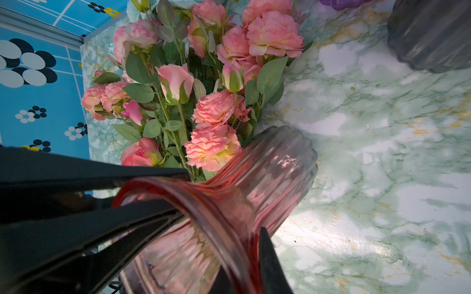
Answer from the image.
1. Compute the left/right, up/down and forward/back components of the move to the flowers at (214, 114), in the hand frame.
Go 0.040 meters to the left, 0.025 meters up and 0.144 meters forward.
